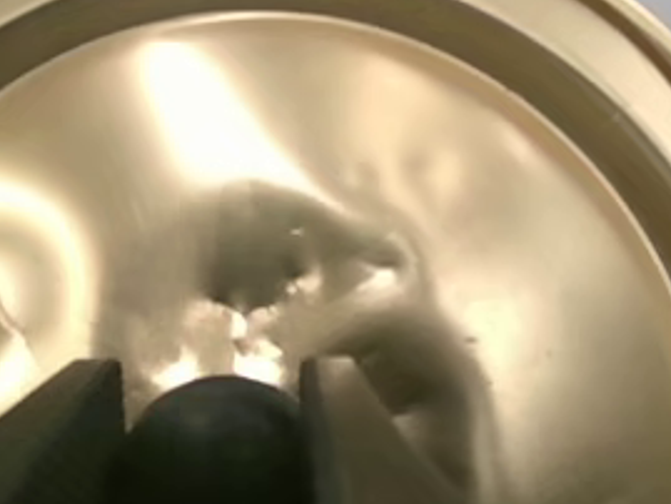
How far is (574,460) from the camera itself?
145 mm

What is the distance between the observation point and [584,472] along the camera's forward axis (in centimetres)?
14.5

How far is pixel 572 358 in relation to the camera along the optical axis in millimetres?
146

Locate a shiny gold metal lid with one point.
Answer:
[552, 263]

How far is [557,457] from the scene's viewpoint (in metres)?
0.14

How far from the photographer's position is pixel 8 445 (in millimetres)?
101
